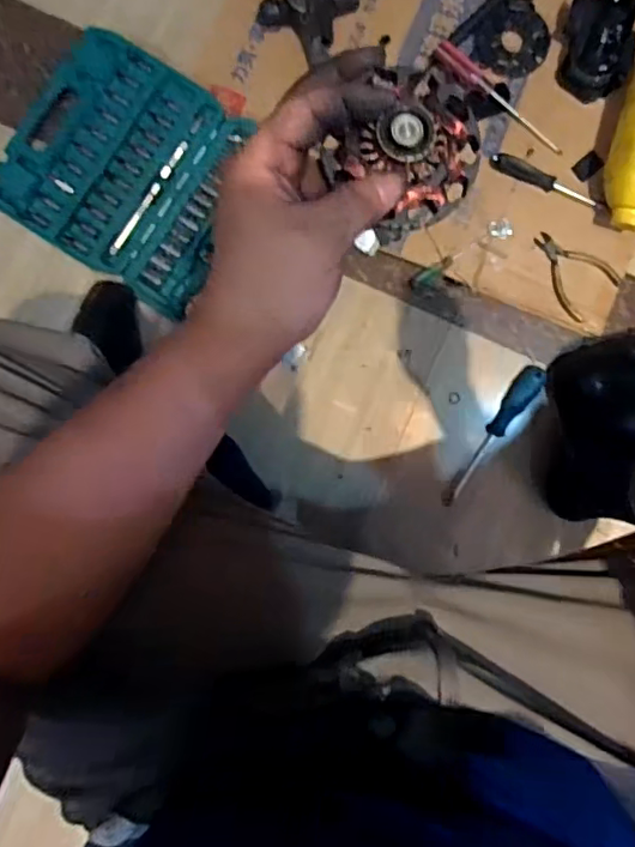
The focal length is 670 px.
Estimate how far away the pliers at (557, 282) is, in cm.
82.5
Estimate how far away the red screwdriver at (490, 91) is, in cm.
82.9
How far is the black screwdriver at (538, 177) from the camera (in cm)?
82.3
